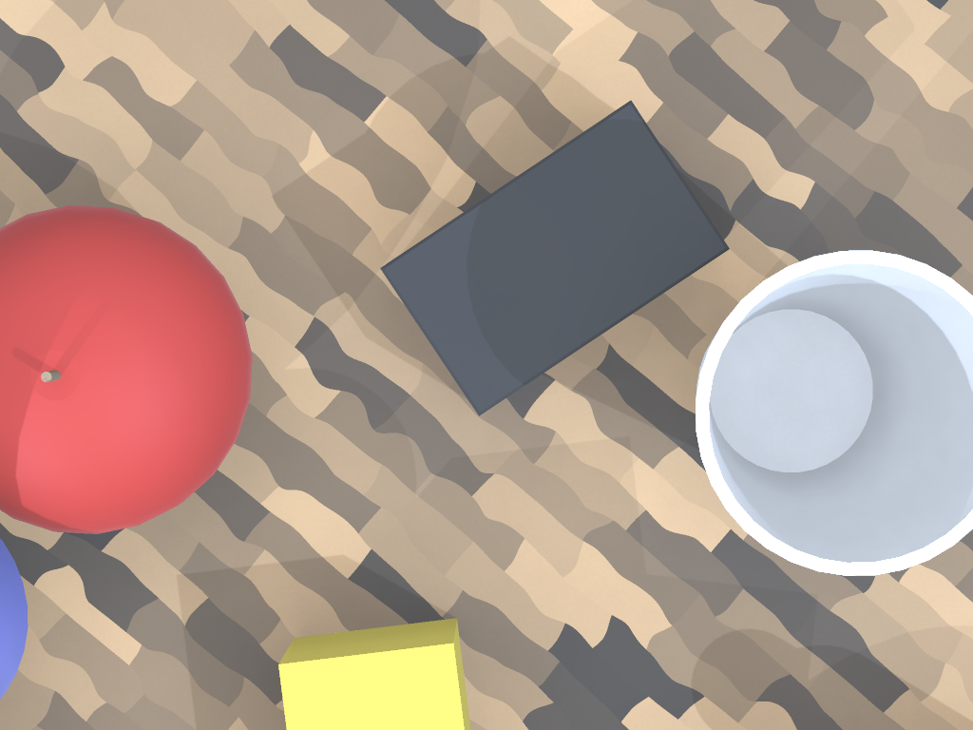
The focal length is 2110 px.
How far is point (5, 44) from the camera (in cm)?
58.1
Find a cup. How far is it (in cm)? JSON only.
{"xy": [844, 413], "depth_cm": 57.8}
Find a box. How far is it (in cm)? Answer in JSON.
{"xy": [555, 258], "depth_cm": 53.8}
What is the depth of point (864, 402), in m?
0.578
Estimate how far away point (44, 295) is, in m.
0.508
